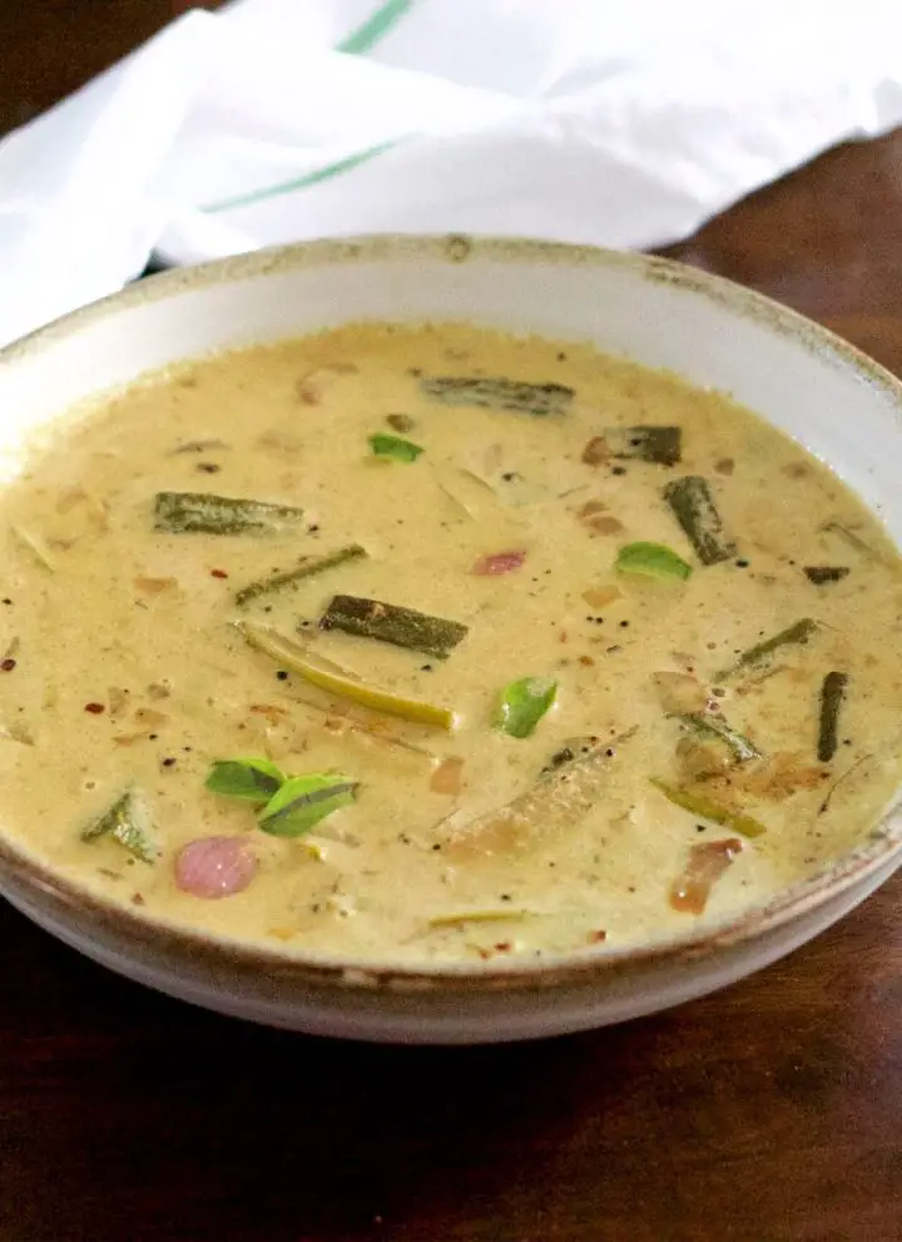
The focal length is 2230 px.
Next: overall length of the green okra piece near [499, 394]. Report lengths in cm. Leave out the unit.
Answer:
3.6
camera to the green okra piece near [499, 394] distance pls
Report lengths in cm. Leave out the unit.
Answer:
52.6
